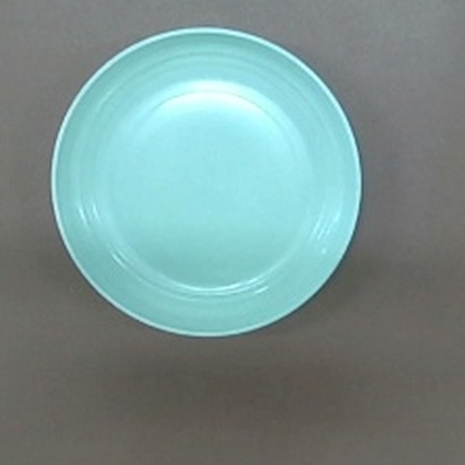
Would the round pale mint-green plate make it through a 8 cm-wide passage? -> No
